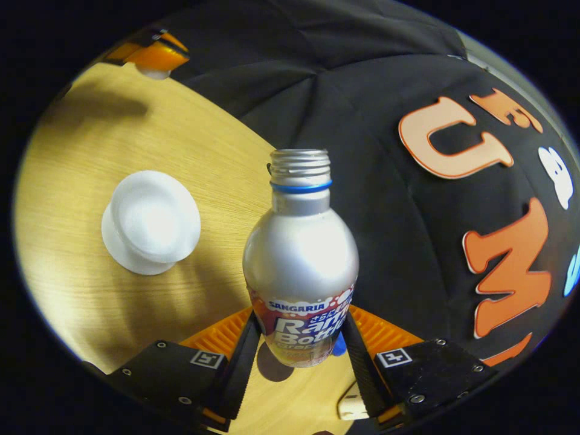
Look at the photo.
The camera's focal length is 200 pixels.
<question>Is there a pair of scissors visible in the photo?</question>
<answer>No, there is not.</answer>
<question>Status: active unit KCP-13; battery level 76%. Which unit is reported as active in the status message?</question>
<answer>KCP-13</answer>
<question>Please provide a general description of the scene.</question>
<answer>A gripper with black and orange jaws is positioned around a silver metallic bottle with an open, threaded neck. A white, rounded object stands on a light wooden surface to the left, while black fabric bearing large orange letters covers the right side. The image is seen through a wide-angle lens with dark edges.</answer>
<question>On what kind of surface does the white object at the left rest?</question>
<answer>A light wood-grain tabletop.</answer>
<question>Estimate how far from the lens the bottle at column 300, row 260 is. Report lengths in cm.</question>
<answer>7.3 centimetres</answer>
<question>Now find how far the surface at column 282, row 334 is from the bottle at column 300, row 260. Report lengths in cm.</question>
<answer>5.6 centimetres</answer>
